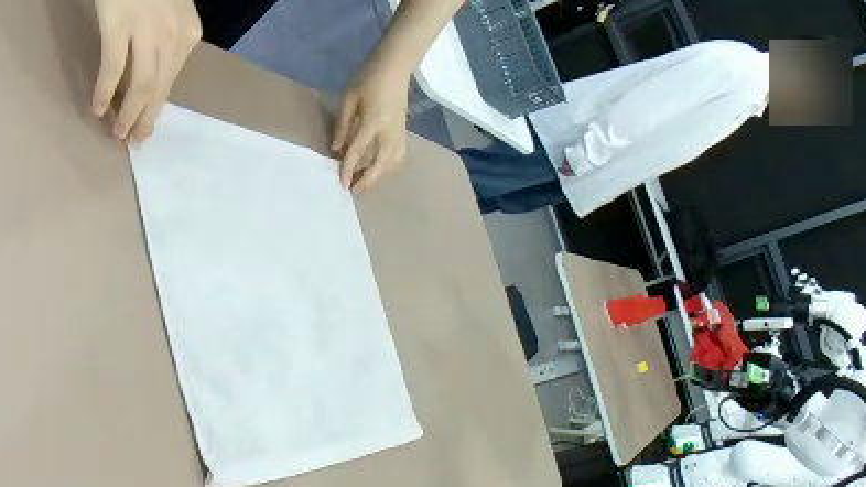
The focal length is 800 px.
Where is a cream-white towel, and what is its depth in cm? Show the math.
Location: (263, 267)
Edges: (222, 121), (317, 468)
Apparent size = √((317 - 222)² + (468 - 121)²) = 360 px
True size ≈ 34.1 cm
Depth = focal length × true size / apparent size = 800 × 34.1 / 360 = 75.8 cm
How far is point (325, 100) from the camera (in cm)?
93.5
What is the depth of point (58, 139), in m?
0.543
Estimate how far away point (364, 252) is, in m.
0.910
